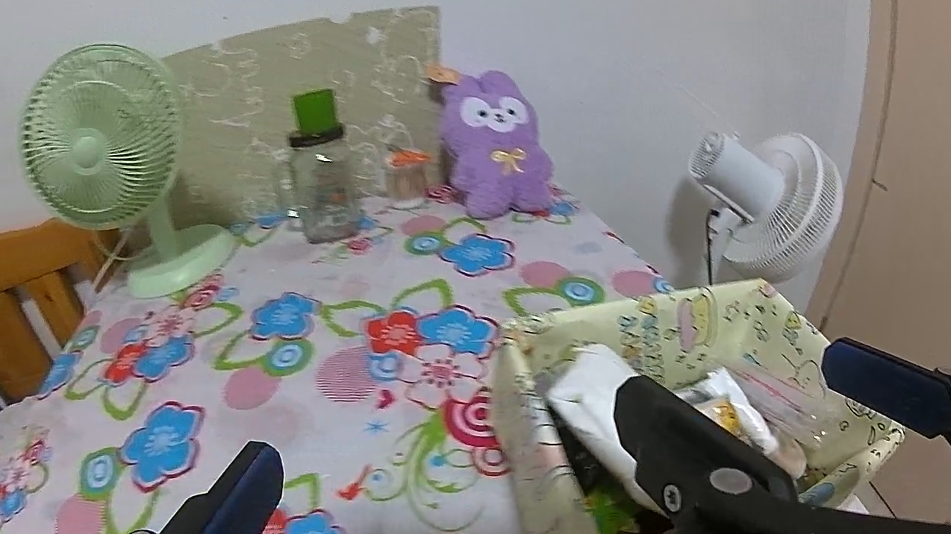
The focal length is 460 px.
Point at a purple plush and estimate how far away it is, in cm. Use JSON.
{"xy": [499, 145], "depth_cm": 56.2}
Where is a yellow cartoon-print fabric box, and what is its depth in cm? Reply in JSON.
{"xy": [690, 324], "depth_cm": 27.0}
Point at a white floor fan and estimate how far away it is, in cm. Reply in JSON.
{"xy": [764, 205], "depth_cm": 64.0}
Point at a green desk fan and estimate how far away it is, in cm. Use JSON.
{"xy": [100, 160], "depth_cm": 33.6}
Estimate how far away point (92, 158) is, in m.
0.33
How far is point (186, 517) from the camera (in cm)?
7.4
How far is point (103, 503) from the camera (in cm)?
24.7
